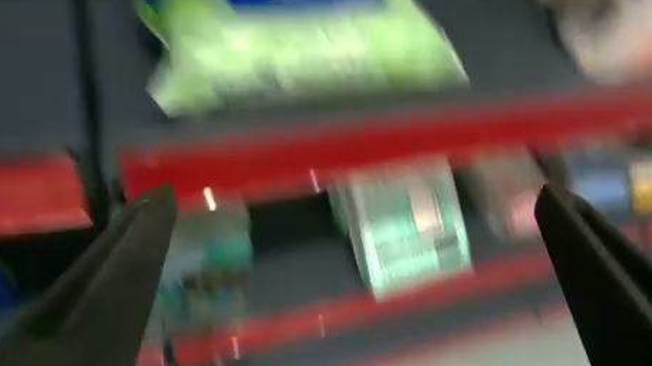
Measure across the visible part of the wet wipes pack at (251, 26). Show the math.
Physical size ≈ 16.1 cm
Endpoints: (159, 36), (419, 9)
Size in pixels = √((419 - 159)² + (36 - 9)²) = 261 px
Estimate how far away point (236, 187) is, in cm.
29.6
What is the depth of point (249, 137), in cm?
28.7
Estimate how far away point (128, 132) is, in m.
0.268
